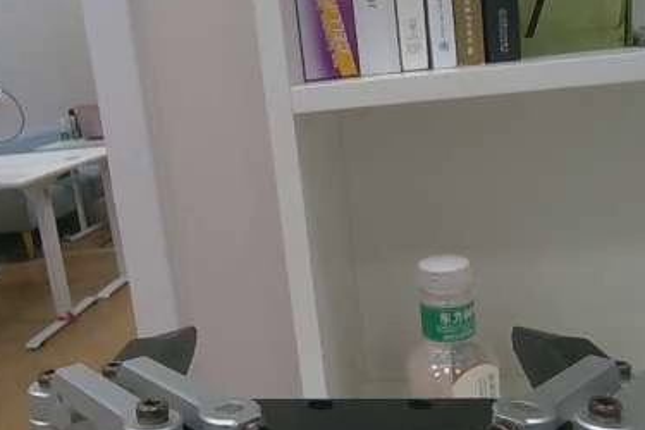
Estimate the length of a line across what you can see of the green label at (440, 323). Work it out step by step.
Actual size ≈ 3.8 cm
Edges: (422, 324), (474, 322)
Size in pixels = sqrt((474 - 422)^2 + (324 - 322)^2) = 52 px
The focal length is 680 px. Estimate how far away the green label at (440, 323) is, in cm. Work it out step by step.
Depth = focal length * actual size / size in pixels = 680 * 3.8 / 52 = 49.7 cm
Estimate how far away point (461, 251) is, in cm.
71.6
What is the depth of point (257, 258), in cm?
76.3
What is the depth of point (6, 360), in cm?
284.3
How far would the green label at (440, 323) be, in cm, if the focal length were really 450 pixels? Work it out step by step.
Depth = focal length * actual size / size in pixels = 450 * 3.8 / 52 = 32.9 cm
